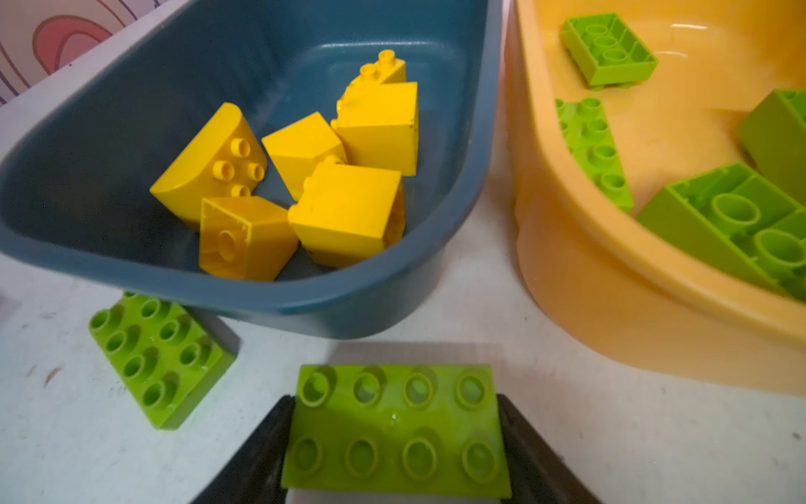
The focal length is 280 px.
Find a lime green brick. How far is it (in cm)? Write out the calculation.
Pixel: (395, 436)
Endpoints: (291, 422), (501, 432)
Apparent span = √((501 - 291)² + (432 - 422)²) = 210 px
Real span ≈ 6.0 cm
Depth = focal length · real span / apparent span = 280 · 6.0 / 210 = 8.0 cm
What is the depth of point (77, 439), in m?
0.113
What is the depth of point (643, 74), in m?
0.162
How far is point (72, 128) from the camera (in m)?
0.112
